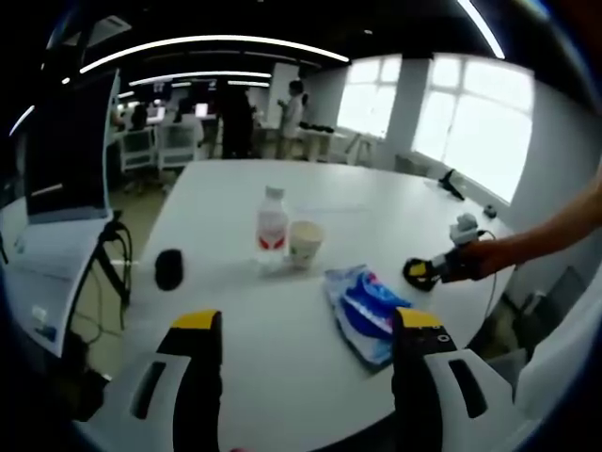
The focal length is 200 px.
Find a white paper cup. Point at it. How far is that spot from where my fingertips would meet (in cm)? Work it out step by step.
Where the fingertips would meet: at (303, 302), depth ≈ 12.4 cm
White paper cup: at (306, 235), depth ≈ 38.4 cm
Forward = object depth − fingertip depth = 38.4 − 12.4 = 26.0 cm
Right of the fingertips ≈ -0.1 cm
Down from the fingertips ≈ -3.1 cm
Distance = √(forward² + right² + down²) = √(26.0² + (-0.1)² + (-3.1)²) = 26.2 cm
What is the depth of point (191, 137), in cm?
179.0
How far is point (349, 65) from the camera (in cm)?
363.4
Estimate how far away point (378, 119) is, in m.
3.261
